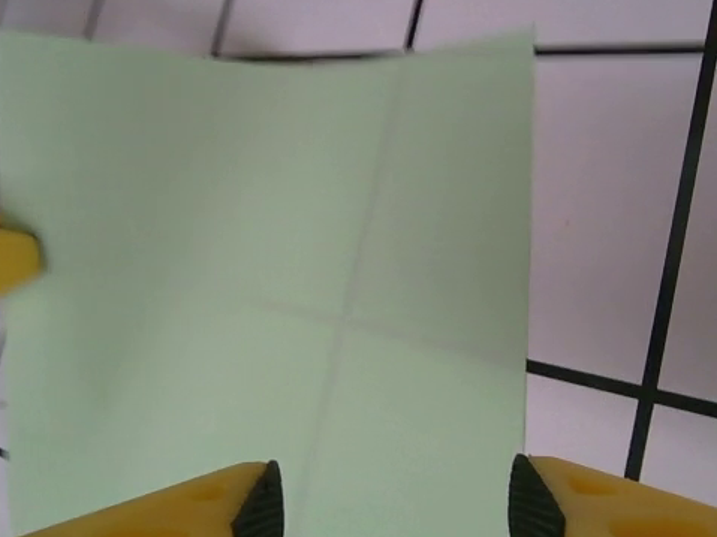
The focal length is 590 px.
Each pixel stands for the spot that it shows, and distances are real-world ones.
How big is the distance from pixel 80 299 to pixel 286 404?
94mm

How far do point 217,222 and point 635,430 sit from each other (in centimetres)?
17.4

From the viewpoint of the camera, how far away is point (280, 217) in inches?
9.12

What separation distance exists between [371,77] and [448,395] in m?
0.121

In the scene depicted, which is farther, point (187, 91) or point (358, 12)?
point (187, 91)

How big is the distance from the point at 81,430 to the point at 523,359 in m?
0.189

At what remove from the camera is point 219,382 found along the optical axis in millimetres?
232

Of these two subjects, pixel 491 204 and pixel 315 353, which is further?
pixel 315 353

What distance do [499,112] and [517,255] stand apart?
4.9 centimetres

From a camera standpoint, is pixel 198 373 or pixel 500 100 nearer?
pixel 500 100

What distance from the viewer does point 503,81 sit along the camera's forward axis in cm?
19.5

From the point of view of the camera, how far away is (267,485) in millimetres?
85

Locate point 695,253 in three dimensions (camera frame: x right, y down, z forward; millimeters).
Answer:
(92, -4, 157)

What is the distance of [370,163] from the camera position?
0.215 m

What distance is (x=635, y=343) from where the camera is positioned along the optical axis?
16.0cm

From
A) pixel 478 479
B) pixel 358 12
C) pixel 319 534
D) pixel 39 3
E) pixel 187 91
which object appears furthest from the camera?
pixel 39 3

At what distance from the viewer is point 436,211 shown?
19.9 centimetres

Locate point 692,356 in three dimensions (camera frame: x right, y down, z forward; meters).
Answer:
(0.089, 0.023, 0.152)

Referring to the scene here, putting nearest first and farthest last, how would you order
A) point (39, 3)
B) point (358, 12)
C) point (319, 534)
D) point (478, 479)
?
point (478, 479) < point (319, 534) < point (358, 12) < point (39, 3)

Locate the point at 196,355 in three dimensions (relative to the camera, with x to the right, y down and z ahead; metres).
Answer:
(-0.065, 0.035, 0.241)

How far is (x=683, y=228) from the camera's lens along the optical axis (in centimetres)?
15.9

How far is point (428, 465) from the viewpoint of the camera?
0.184 metres

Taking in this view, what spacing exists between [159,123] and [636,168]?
0.186 meters
